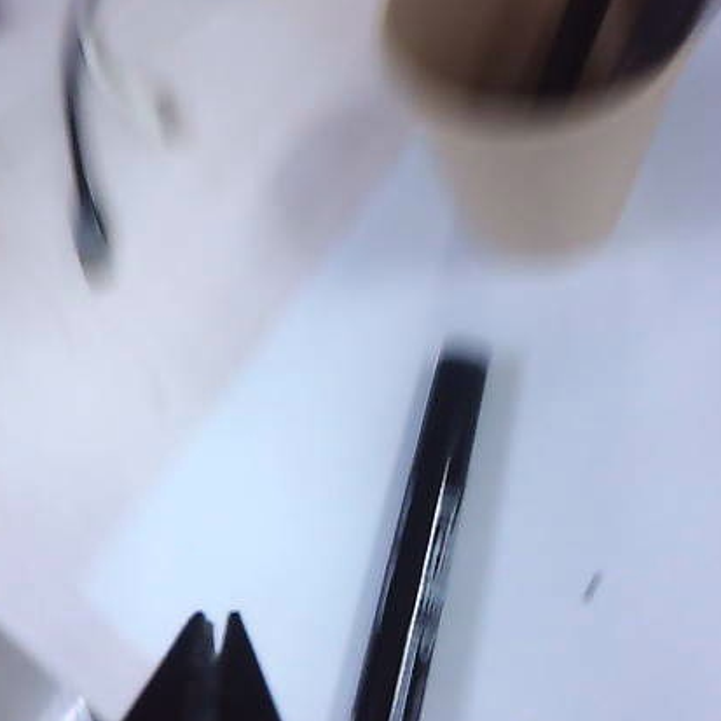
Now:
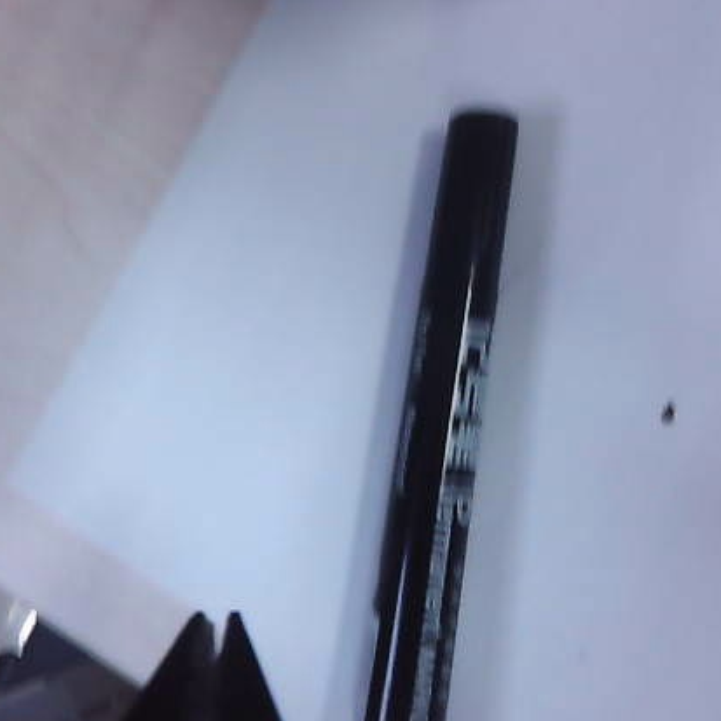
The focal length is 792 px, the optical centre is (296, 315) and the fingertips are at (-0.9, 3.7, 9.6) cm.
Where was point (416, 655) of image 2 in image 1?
out of view
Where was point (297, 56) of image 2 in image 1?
[338, 298]
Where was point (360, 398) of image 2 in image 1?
[359, 550]
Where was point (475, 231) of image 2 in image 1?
[453, 428]
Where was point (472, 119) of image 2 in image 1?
[453, 365]
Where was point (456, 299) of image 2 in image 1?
[434, 477]
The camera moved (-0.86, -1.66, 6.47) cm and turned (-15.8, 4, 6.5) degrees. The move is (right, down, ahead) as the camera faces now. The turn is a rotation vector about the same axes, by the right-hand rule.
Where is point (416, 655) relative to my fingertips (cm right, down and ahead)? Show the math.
Match in image 1: out of view, so can't triangulate
Depth ~ 15.4 cm
Right of the camera = (x - centre x) * depth / focal length = (416 - 296) * 15.4 / 792 = 2.3 cm
Down from the camera = (y - centre y) * depth / focal length = (655 - 315) * 15.4 / 792 = 6.6 cm
From the fingertips = (right, down, depth) - fingertips = (2.3, 6.6, 15.4) - (-0.9, 3.7, 9.6) = (3.2, 2.9, 5.8) cm
Between the fingers? no
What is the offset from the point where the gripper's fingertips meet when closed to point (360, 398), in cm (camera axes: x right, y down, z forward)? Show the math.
Match in image 1: (359, 550)
Lens distortion: small
Without the rotation = (359, 550) rotated by (15.8, -4, -6.5) degrees = (315, 320)
Shift in y = 320 - 398 = -78 px
Pixels from centre = 320 - 315 = 5 px
Depth = (focal length * move down - pixels from centre * move ahead) / shift = (792 * (-1.66) - 5 * 6.47) / (-78) = (-1314.72 - 32.35) / (-78) = -1347.07 / (-78) = 17.3 cm
Right of the camera = (x - centre x) * depth / focal length = (360 - 296) * 17.3 / 792 = 1.4 cm
Down from the camera = (y - centre y) * depth / focal length = (398 - 315) * 17.3 / 792 = 1.8 cm
From the fingertips = (right, down, depth) - fingertips = (1.4, 1.8, 17.3) - (-0.9, 3.7, 9.6) = (2.3, -1.9, 7.7) cm
Between the fingers? no
